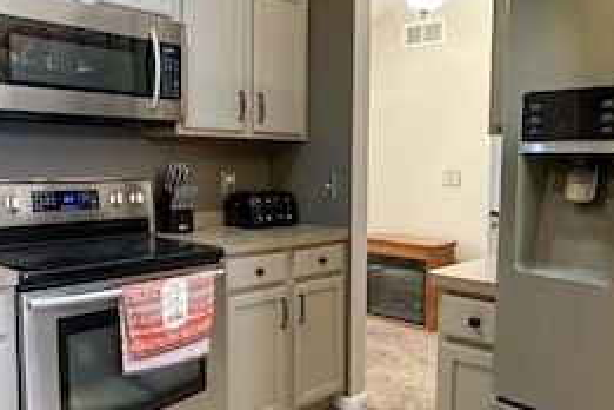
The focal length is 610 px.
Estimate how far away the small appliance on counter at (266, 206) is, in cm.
329.3
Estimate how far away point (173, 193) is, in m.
3.05
